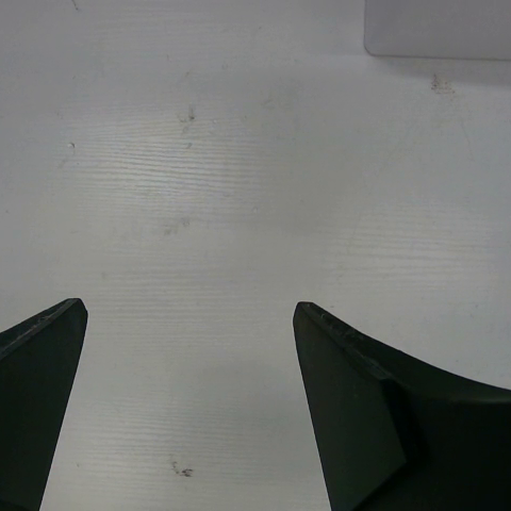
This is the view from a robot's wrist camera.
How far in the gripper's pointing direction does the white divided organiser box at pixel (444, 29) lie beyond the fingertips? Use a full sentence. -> The along-axis distance from the fingertips to the white divided organiser box works out to 214 millimetres.
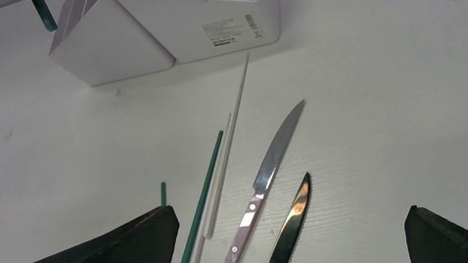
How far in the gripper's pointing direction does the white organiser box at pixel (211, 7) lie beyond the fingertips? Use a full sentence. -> The along-axis distance from the fingertips to the white organiser box at pixel (211, 7) works out to 315 millimetres.
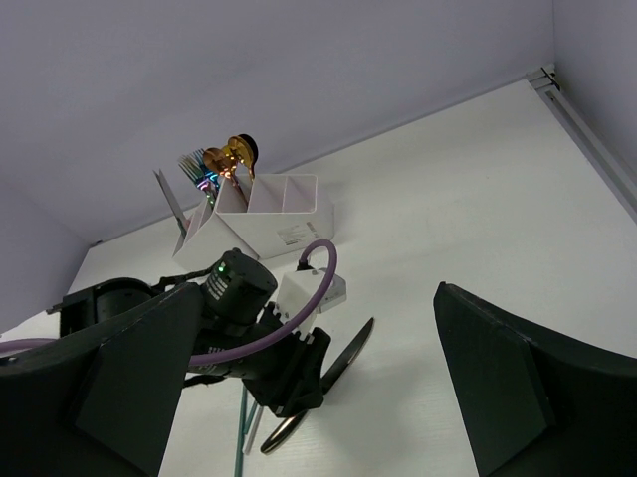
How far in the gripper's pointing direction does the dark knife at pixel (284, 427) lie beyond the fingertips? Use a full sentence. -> The along-axis distance from the fingertips to the dark knife at pixel (284, 427) works out to 55 millimetres.
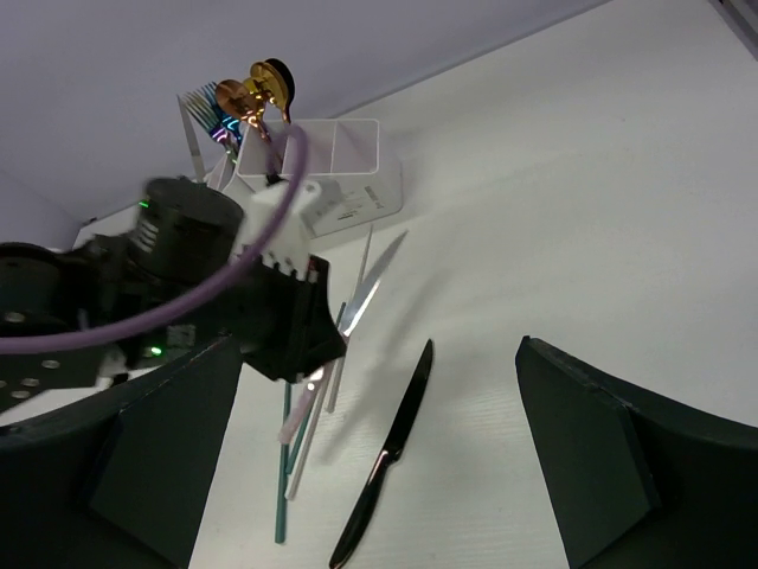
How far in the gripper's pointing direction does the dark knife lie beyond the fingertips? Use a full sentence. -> The along-axis distance from the fingertips to the dark knife works out to 80 millimetres.
